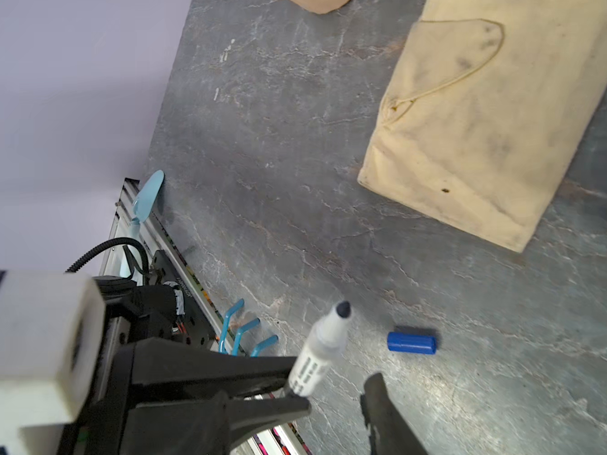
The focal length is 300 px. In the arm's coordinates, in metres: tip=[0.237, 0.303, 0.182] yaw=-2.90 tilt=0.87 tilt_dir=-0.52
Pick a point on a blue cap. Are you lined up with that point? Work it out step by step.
Blue cap: at (401, 342)
Spot straight below the gripper: (446, 324)
Gap right in the picture ≈ -0.030 m
Gap up in the picture ≈ -0.014 m
Picture right, in the arm's axes = (cos(yaw), sin(yaw)) = (cos(-2.90), sin(-2.90)) = (-0.971, -0.239)
Picture up, in the arm's axes = (-sin(yaw), cos(yaw)) = (0.239, -0.971)
Move = gap right * picture right + gap up * picture up = -0.030 * (-0.971, -0.239) + (-0.014) * (0.239, -0.971) = (0.026, 0.021) m
New position = tip + move = (0.237, 0.303) + (0.026, 0.021) = (0.263, 0.324) m
Length of the move = sqrt(0.026^2 + 0.021^2) = 0.033 m
Lined up (within 0.02 m)? 0.033 >= 0.02, so no
